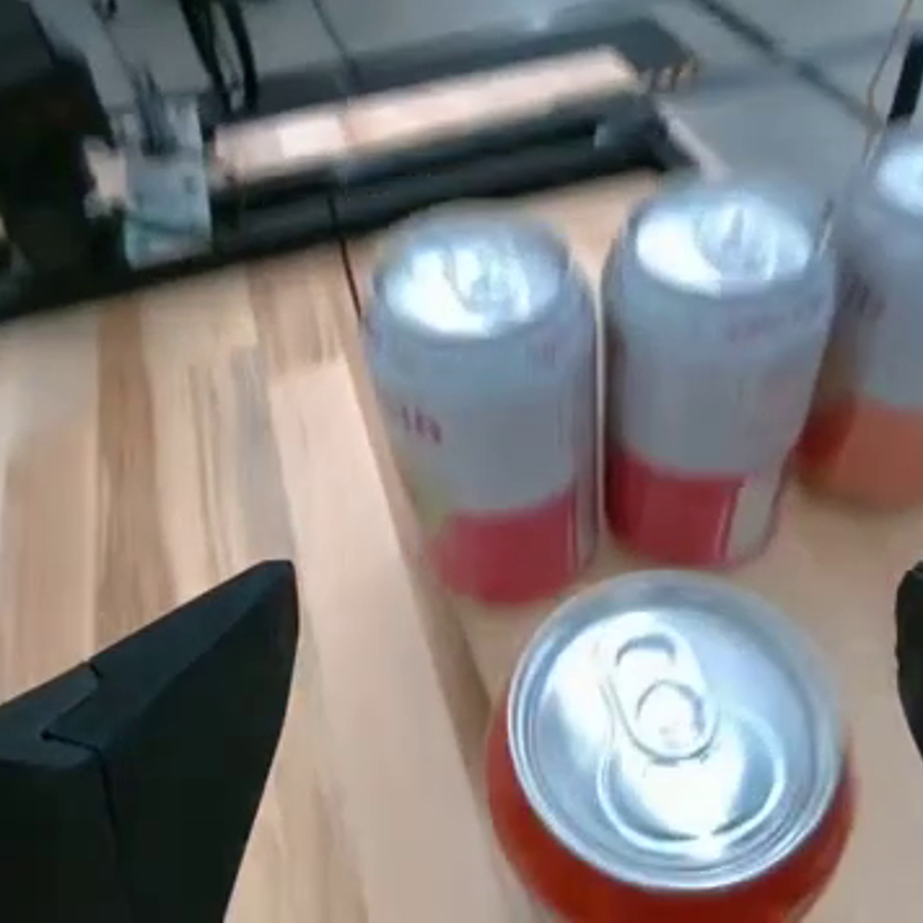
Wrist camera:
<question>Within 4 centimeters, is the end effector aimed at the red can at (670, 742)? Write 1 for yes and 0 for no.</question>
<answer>0</answer>
